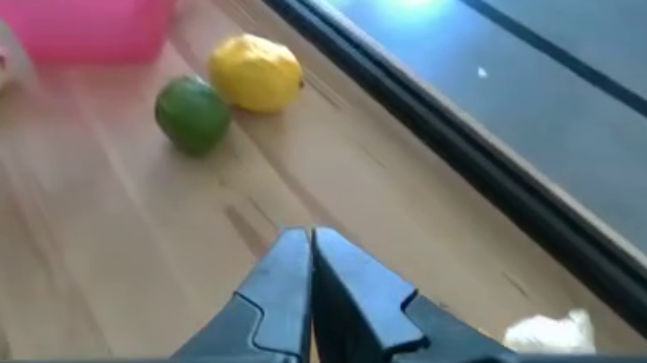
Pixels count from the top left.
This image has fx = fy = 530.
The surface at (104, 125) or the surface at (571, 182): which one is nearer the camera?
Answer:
The surface at (104, 125) sits closer.
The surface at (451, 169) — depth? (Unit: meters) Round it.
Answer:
0.3 meters, roughly.
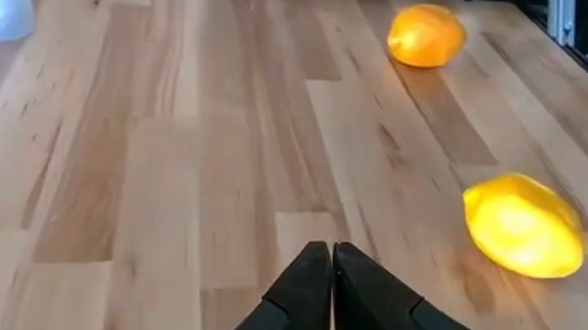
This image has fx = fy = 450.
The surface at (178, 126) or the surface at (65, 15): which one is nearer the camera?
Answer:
The surface at (178, 126) sits closer.
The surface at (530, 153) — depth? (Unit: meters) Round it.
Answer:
0.4 meters, roughly.
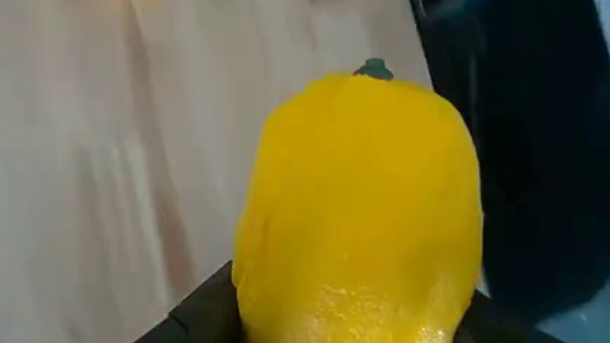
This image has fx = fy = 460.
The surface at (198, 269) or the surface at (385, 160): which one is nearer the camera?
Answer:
The surface at (385, 160) sits closer.
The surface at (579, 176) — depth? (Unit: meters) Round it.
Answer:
0.5 meters, roughly.
